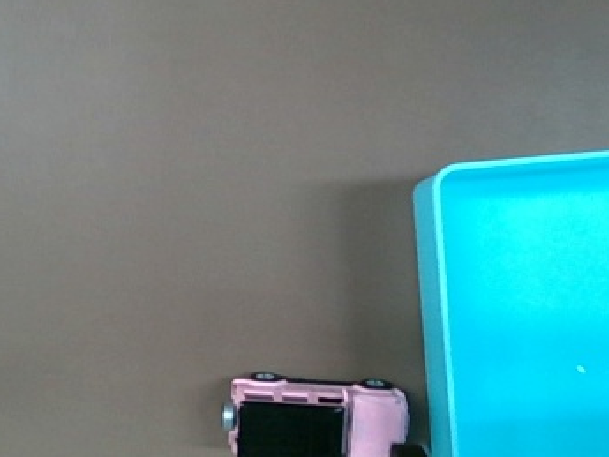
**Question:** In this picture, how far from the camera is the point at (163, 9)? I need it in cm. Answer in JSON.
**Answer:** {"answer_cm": 48.9}

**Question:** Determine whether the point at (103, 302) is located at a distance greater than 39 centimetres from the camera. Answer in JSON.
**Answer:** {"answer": true}

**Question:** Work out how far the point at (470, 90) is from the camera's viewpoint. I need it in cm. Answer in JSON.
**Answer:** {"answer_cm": 50.7}

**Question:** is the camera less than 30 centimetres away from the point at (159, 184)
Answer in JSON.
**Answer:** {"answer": false}

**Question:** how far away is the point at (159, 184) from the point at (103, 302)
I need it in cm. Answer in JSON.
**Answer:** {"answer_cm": 9.8}

